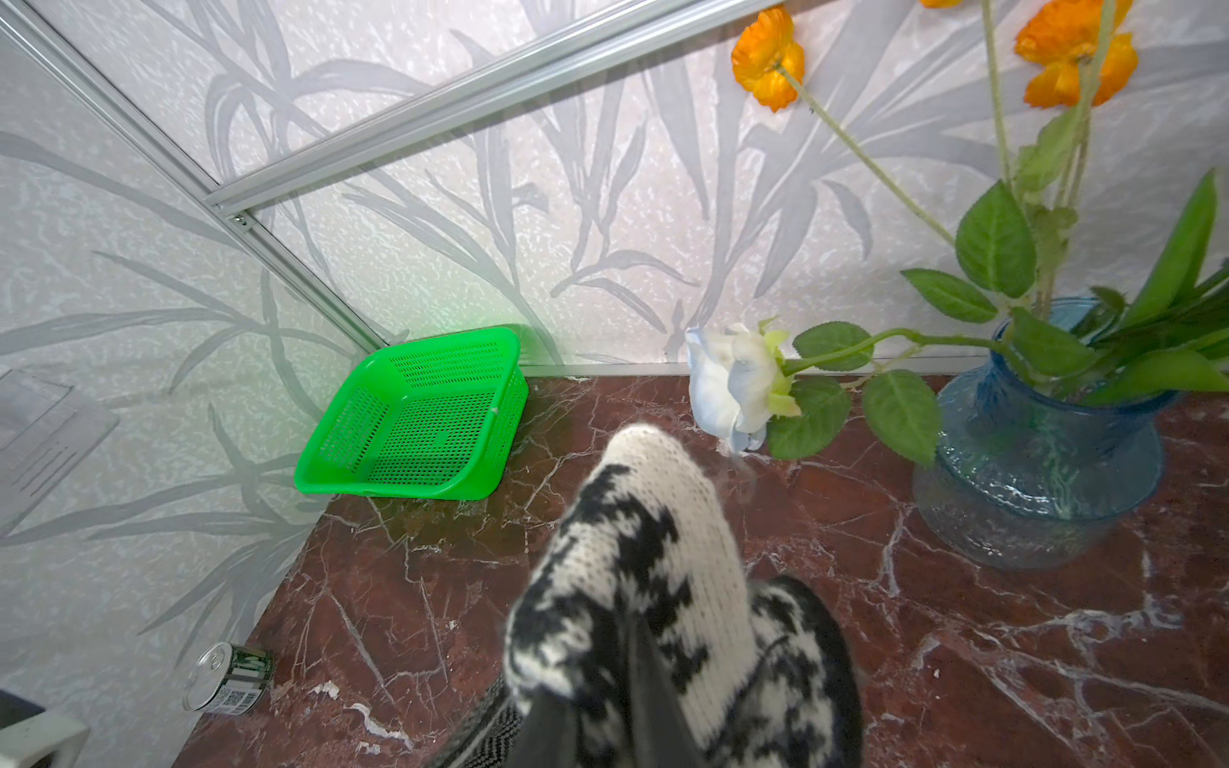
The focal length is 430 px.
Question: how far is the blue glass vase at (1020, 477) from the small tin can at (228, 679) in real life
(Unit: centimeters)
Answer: Straight line: 85.8 cm.

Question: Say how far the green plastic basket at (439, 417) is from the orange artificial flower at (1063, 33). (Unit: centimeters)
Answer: They're about 79.9 cm apart.

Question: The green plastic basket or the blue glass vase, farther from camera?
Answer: The green plastic basket, it's more distant.

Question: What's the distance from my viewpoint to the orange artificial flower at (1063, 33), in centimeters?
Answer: That's 27.0 cm.

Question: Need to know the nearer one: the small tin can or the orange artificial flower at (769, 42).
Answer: Should be the orange artificial flower.

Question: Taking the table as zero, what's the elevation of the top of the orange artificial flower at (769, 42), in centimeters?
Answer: Its top is 35.8 cm up.

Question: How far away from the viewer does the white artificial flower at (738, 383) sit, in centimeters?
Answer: Its depth is about 22.4 cm.

